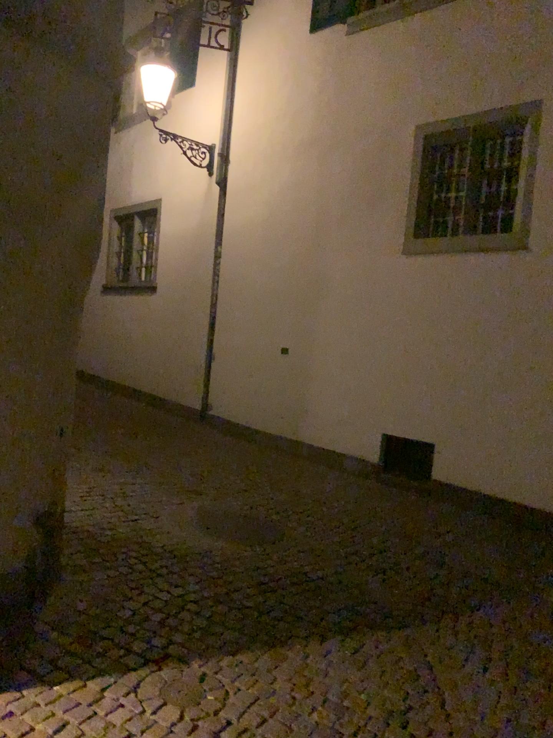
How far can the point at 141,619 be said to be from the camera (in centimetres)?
312

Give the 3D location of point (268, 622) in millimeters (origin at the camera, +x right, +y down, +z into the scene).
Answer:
(-40, 1398, 3273)

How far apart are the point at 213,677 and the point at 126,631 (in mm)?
542

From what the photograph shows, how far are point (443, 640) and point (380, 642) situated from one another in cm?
38

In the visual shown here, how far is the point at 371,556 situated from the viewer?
4422 millimetres

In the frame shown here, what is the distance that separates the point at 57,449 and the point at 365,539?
2568 millimetres

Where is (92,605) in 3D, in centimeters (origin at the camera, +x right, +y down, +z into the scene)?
(-96, 128, 320)

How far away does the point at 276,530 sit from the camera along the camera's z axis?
477 centimetres

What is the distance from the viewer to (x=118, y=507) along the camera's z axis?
4.66 m

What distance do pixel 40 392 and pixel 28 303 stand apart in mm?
462

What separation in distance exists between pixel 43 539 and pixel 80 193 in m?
1.83

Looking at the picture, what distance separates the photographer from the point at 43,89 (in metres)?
2.96

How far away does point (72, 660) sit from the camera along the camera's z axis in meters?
2.71

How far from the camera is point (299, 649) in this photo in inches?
120

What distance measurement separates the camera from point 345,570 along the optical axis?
4.11 m

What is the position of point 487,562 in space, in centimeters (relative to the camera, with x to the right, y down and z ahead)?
(153, 146, 444)

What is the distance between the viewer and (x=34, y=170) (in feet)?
9.76
